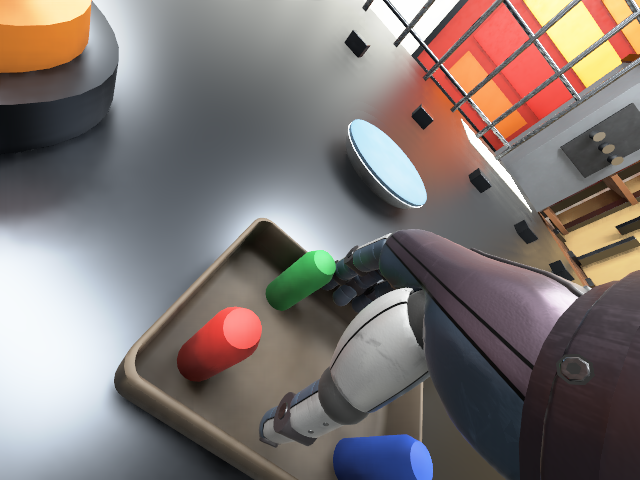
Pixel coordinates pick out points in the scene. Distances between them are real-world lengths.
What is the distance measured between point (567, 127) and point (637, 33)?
1.532 metres

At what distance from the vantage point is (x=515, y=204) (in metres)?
1.398

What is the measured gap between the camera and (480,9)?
279.0 centimetres

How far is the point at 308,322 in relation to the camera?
192 mm

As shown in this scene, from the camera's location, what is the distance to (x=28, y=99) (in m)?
0.124

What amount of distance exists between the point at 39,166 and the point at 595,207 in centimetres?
368.1

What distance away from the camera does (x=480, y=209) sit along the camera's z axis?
2.563ft

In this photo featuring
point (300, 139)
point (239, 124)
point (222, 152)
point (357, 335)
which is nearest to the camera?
point (357, 335)

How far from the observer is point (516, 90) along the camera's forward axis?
3.050 meters

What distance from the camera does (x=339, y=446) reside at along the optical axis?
15.5cm

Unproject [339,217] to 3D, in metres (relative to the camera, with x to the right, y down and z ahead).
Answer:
(0.021, -0.025, 0.293)

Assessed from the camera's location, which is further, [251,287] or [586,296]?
[251,287]

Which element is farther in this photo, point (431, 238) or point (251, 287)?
point (251, 287)

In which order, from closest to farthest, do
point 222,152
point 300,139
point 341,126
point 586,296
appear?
point 586,296
point 222,152
point 300,139
point 341,126

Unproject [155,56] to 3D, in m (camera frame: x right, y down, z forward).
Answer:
(-0.149, -0.166, 0.242)

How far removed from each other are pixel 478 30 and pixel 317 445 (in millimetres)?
3988

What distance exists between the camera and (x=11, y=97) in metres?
0.120

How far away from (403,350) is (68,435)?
12.9 cm

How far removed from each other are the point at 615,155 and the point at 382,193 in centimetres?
288.2

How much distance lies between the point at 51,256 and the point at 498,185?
1642 mm

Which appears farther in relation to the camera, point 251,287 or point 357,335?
point 251,287

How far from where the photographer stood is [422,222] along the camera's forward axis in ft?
1.444

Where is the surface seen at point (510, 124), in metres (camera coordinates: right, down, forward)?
(2.318, -1.405, 3.246)
